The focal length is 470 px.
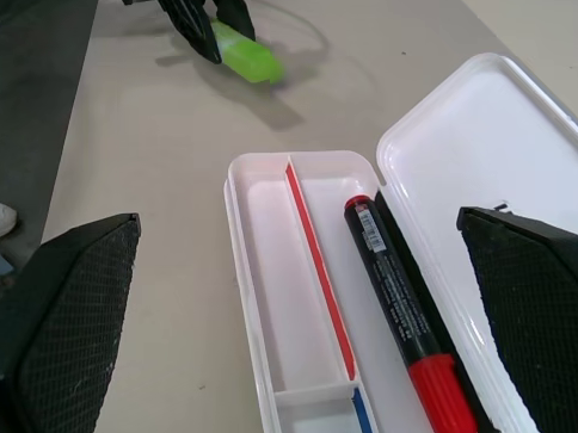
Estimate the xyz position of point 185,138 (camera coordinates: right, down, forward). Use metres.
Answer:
(-0.067, -0.050, 0.298)

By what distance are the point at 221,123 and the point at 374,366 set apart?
0.594ft

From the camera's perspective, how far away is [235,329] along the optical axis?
226 mm

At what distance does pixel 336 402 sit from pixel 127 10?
1.166 feet

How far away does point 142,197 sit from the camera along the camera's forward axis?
0.859 feet

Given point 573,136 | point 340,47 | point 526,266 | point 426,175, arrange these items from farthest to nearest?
point 340,47 > point 426,175 > point 573,136 > point 526,266

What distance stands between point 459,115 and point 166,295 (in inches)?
6.92

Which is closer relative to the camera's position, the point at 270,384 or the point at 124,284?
the point at 124,284

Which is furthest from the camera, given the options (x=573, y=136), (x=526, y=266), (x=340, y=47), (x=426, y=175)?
(x=340, y=47)

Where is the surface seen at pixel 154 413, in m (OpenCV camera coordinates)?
(-0.057, 0.083, 0.200)

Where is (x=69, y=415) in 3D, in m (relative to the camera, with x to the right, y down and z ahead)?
(-0.031, 0.028, 0.066)

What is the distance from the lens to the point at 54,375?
0.200ft

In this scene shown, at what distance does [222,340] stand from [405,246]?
4.14 inches

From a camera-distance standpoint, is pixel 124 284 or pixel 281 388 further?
pixel 281 388

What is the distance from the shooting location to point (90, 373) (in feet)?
0.238

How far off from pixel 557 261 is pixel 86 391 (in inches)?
2.93

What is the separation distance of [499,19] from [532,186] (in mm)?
356

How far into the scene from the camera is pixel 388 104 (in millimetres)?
353

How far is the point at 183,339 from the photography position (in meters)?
0.220

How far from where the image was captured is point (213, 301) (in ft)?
0.766

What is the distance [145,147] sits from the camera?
28.8 cm

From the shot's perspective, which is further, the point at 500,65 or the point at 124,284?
the point at 500,65

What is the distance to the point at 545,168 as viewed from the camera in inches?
7.98
